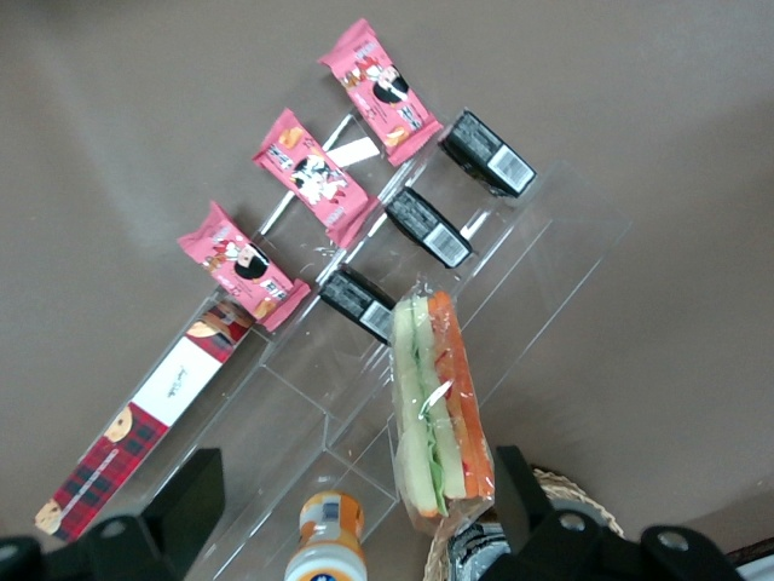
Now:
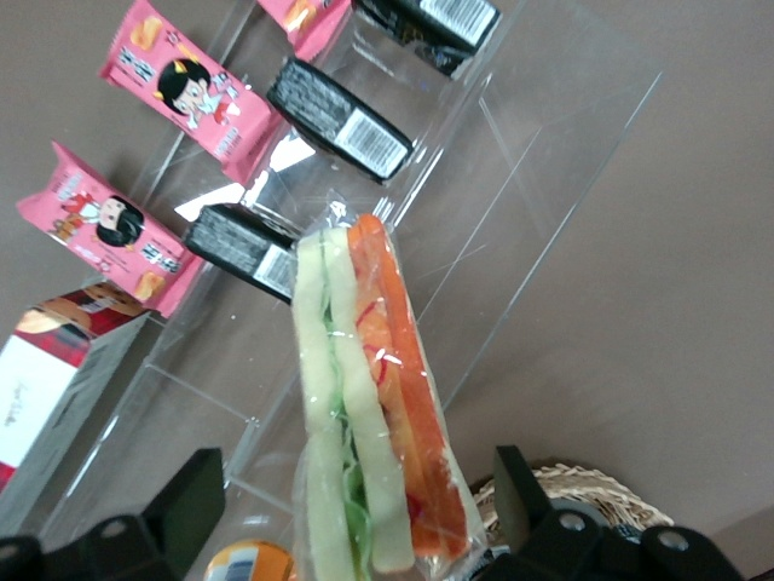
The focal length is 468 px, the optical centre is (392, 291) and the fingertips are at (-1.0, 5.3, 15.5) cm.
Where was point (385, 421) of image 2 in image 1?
[451, 420]
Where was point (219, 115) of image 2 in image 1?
[333, 198]
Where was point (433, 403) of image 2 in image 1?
[477, 413]
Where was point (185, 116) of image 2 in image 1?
[309, 195]
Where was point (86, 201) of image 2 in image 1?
[231, 245]
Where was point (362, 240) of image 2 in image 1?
[437, 308]
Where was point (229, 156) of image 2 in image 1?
[334, 225]
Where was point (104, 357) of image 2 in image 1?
[229, 356]
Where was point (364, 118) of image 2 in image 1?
[444, 229]
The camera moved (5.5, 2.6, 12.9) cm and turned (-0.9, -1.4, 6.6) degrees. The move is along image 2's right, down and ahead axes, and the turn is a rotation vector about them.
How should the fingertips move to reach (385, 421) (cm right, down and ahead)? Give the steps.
Same point in image 1: (451, 420)
Lens distortion: small
Corrected for the turn = (451, 420) rotated by (0.9, 1.4, -6.6) degrees = (476, 404)
Parallax in x = 476 - 385 = 91 px
Pixels from centre = 476 - 392 = 84 px
Depth = (focal length * move right - pixels from centre * move ahead) / parallax = (468 * 5.5 - 84 * 12.9) / 91 = (2574 - 1083.6) / 91 = 1490.4 / 91 = 16.4 cm
Right of the camera = (x - centre x) * depth / focal length = (385 - 392) * 16.4 / 468 = -0.2 cm
Down from the camera = (y - centre y) * depth / focal length = (421 - 291) * 16.4 / 468 = 4.6 cm
From the fingertips = (right, down, depth) - fingertips = (-0.2, 4.6, 16.4) - (-1.0, 5.3, 15.5) = (0.8, -0.7, 0.9) cm
Would closing now pinch that exact spot? maybe
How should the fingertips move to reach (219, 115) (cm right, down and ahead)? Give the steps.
Same point in image 1: (333, 198)
Lens distortion: small
Corrected for the turn = (333, 198) rotated by (0.9, 1.4, -6.6) degrees = (334, 197)
Parallax in x = 334 - 219 = 115 px
Pixels from centre = 334 - 392 = -58 px
Depth = (focal length * move right - pixels from centre * move ahead) / parallax = (468 * 5.5 - (-58) * 12.9) / 115 = (2574 - (-748.2)) / 115 = 3322.2 / 115 = 28.9 cm
Right of the camera ≈ -10.8 cm
Down from the camera ≈ -11.0 cm
From the fingertips = (right, down, depth) - fingertips = (-10.8, -11.0, 28.9) - (-1.0, 5.3, 15.5) = (-9.8, -16.3, 13.4) cm
Would closing now pinch that exact spot? no
